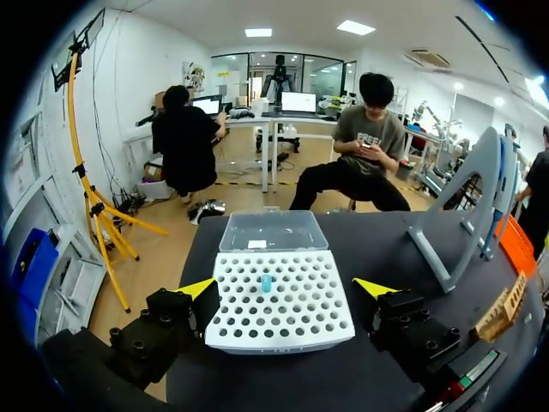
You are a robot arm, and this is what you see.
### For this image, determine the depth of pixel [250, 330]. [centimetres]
Approximately 12.9 centimeters.

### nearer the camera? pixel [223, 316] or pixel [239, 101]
Pixel [223, 316].

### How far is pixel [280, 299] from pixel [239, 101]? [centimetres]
Approximately 570.0 centimeters.

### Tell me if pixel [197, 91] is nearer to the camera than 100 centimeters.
No.

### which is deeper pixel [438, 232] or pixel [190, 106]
Pixel [190, 106].

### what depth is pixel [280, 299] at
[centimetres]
Approximately 15.4 centimeters.

